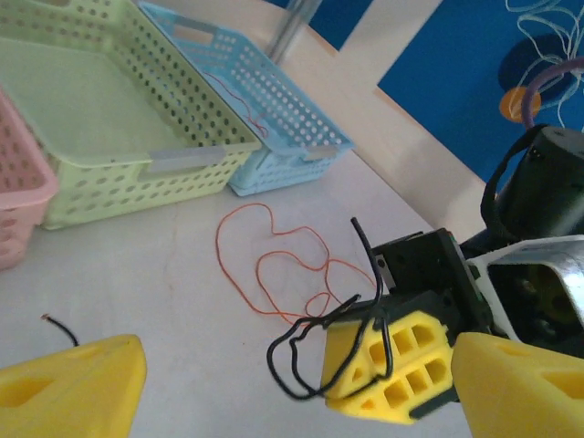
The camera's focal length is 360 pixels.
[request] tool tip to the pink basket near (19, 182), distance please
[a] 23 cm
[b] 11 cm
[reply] a
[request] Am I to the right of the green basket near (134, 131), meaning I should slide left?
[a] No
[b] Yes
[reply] b
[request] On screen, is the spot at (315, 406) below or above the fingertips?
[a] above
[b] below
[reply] b
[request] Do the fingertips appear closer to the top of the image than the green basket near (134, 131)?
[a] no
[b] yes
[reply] a
